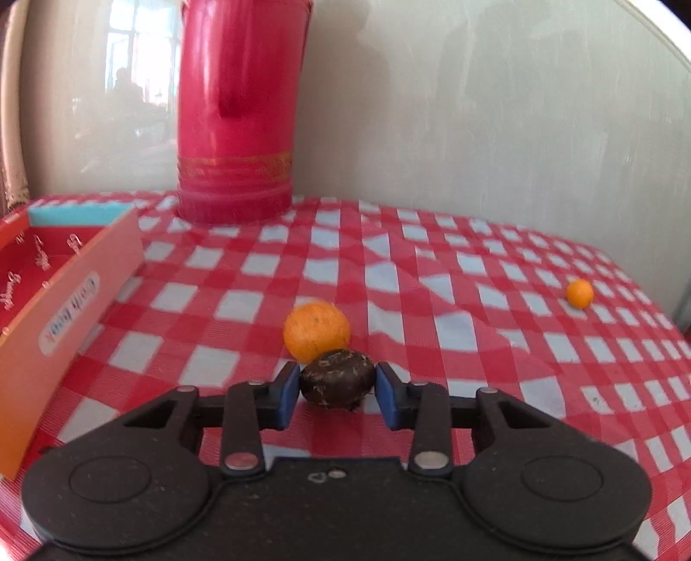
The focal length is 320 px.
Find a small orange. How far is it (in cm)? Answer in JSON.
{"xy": [579, 294], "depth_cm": 26.8}
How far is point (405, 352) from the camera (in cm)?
20.7
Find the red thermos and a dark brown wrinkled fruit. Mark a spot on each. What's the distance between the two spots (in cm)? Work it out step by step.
Red thermos: pixel (237, 108), depth ≈ 26.6 cm
Dark brown wrinkled fruit: pixel (338, 380), depth ≈ 12.4 cm
Gap across the image ≈ 23.6 cm
Depth gap = 26.6 - 12.4 = 14.2 cm
Total distance = sqrt(gap across the image^2 + depth gap^2) = sqrt(23.6^2 + 14.2^2) = 27.5 cm
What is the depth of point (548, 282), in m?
0.318
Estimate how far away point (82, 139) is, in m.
0.396
